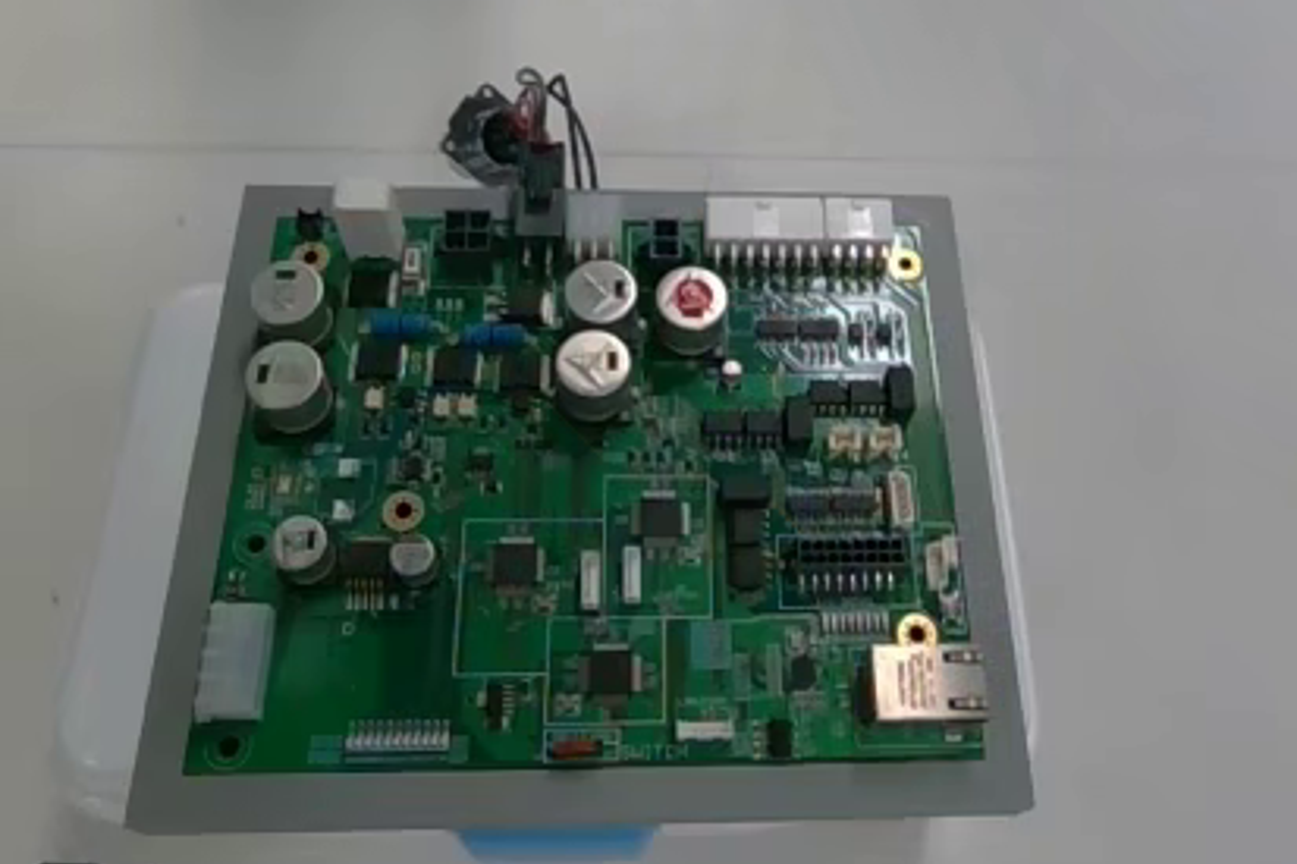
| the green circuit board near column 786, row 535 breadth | 17.0 cm. |
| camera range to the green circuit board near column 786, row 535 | 29.1 cm. |
